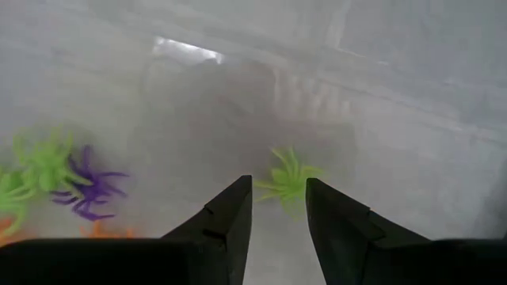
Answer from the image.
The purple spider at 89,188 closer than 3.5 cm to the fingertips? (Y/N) N.
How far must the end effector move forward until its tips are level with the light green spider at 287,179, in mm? Around 5 mm to go.
